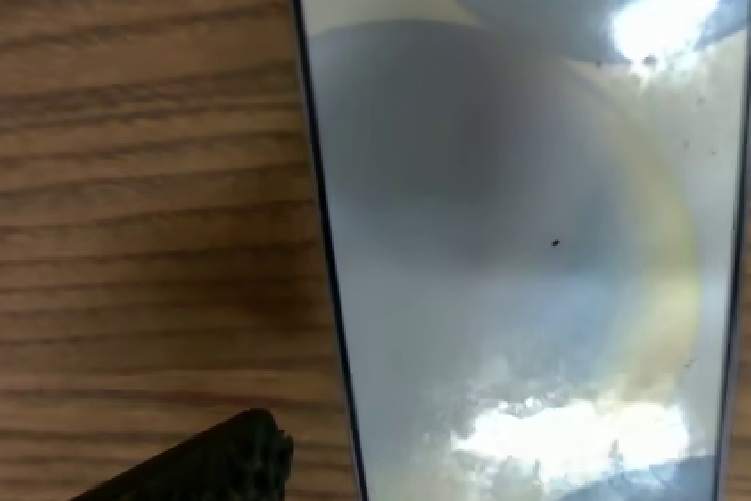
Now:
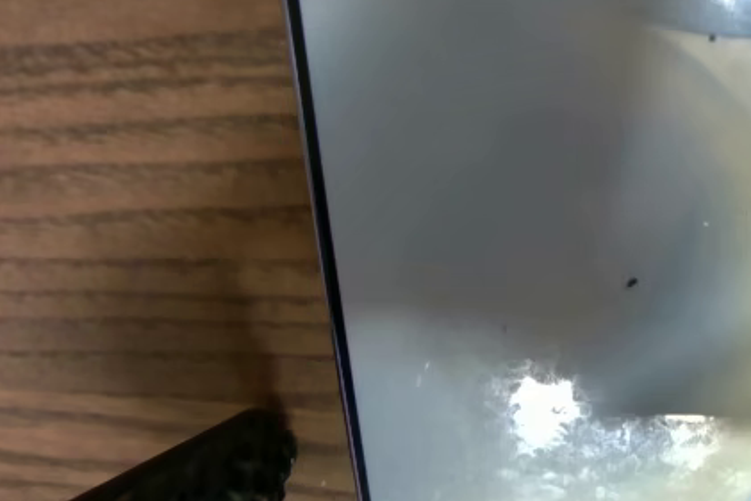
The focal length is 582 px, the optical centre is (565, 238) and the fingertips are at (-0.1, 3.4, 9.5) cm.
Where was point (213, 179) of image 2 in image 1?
[214, 184]
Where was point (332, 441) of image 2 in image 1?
[316, 399]
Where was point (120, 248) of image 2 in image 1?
[136, 245]
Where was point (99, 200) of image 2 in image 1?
[120, 206]
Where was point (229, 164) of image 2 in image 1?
[227, 172]
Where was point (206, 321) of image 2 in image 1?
[206, 303]
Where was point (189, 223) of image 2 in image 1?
[194, 221]
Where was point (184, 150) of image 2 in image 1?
[191, 163]
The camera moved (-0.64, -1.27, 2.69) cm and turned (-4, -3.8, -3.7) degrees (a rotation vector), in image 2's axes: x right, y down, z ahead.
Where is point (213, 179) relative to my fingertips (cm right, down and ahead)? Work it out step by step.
In image 1: (214, 184)
Lens distortion: small
With the camera's turn undone = (214, 184) rotated by (4, 3.8, 3.7) degrees = (267, 125)
Parallax in x = 267 − 213 = 54 px
Pixels from centre = 267 − 565 = -298 px
Depth = (focal length × move right − pixels from centre × move ahead) / parallax = (582 × (-0.64) − (-298) × 2.69) / 54 = (-372.48 − (-801.62)) / 54 = 429.14 / 54 = 7.9 cm
Right of the camera = (x − centre x) × depth / focal length = (213 − 565) × 7.9 / 582 = -4.8 cm
Down from the camera = (y − centre y) × depth / focal length = (179 − 238) × 7.9 / 582 = -0.8 cm
Offset = (right, down, depth) − fingertips = (-4.8, -0.8, 7.9) − (-0.1, 3.4, 9.5) = (-4.7, -4.2, -1.6) cm
Between the fingers? no
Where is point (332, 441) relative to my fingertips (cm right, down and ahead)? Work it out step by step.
In image 1: (316, 399)
Lens distortion: small
With the camera's turn undone = (316, 399) rotated by (4, 3.8, 3.7) degrees = (356, 338)
Parallax in y = 338 − 441 = -103 px
Pixels from centre = 338 − 238 = 100 px
Depth = (focal length × move down − pixels from centre × move ahead) / parallax = (582 × (-1.27) − 100 × 2.69) / (-103) = (-739.14 − 269) / (-103) = -1008.14 / (-103) = 9.8 cm
Right of the camera = (x − centre x) × depth / focal length = (332 − 565) × 9.8 / 582 = -3.9 cm
Down from the camera = (y − centre y) × depth / focal length = (441 − 238) × 9.8 / 582 = 3.4 cm
Offset = (right, down, depth) − fingertips = (-3.9, 3.4, 9.8) − (-0.1, 3.4, 9.5) = (-3.8, 0.0, 0.3) cm
Between the fingers? maybe
